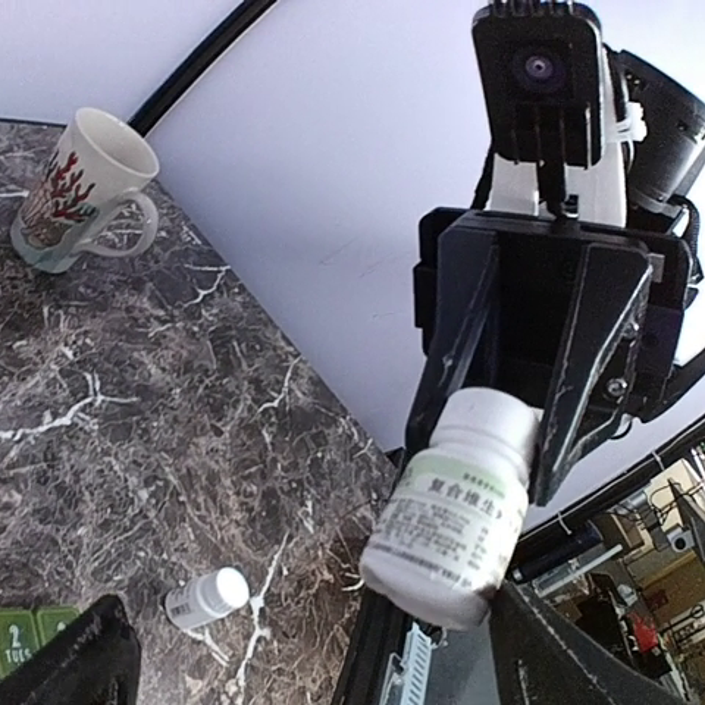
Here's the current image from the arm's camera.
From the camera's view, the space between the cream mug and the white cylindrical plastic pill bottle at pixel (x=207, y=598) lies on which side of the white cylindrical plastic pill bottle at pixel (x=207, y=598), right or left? left
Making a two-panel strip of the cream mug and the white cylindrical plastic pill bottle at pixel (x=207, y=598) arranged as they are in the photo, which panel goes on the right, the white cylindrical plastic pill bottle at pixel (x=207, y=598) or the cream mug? the white cylindrical plastic pill bottle
